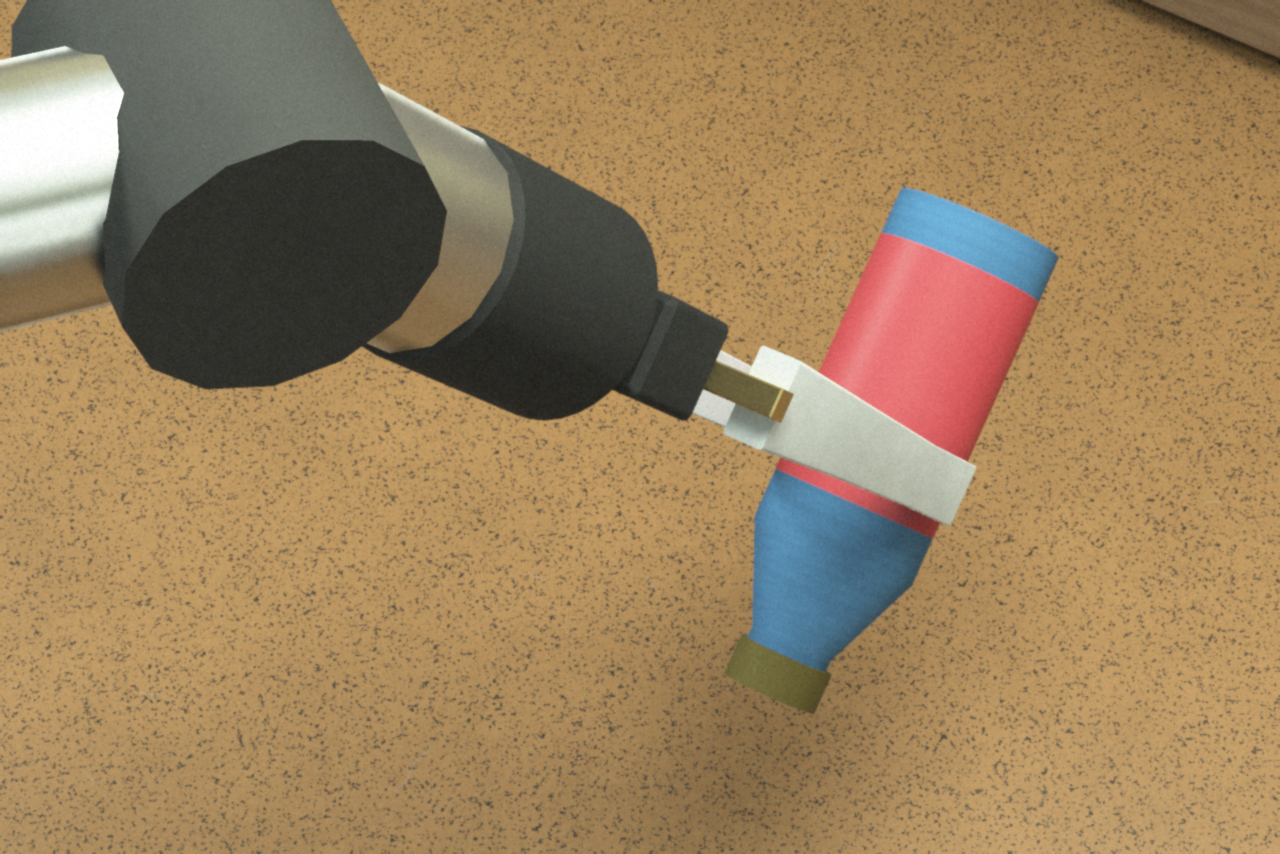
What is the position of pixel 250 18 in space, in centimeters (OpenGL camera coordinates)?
(-8.5, 8.9, -64.0)

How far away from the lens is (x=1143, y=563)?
106.9 centimetres

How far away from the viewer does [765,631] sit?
88.3 cm

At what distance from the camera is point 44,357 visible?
114.0 cm

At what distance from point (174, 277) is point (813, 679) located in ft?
1.025

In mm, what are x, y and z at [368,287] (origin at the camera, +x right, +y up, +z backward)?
(-61, 31, -659)

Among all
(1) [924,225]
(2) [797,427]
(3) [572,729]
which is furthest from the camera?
(3) [572,729]

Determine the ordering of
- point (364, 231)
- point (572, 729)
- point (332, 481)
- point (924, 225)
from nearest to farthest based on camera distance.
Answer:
1. point (364, 231)
2. point (924, 225)
3. point (572, 729)
4. point (332, 481)

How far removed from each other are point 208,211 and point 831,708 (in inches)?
18.37

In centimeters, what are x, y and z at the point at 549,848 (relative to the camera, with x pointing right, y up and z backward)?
(-3.1, -14.4, -100.3)

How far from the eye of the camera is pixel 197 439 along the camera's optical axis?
111.4 cm

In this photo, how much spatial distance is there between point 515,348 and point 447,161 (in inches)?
2.16

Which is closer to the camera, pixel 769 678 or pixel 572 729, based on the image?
pixel 769 678

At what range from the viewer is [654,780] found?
1018 millimetres

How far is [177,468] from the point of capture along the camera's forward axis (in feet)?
3.627

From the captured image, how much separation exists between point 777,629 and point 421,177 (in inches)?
11.04

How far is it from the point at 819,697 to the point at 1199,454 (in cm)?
27.1

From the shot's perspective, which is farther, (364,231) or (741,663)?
(741,663)

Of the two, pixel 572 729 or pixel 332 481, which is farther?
pixel 332 481

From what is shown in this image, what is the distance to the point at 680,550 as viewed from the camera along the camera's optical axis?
3.534ft

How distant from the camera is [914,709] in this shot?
103.3cm

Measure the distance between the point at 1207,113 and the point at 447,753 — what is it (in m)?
0.424

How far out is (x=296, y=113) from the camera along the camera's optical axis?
2.039ft
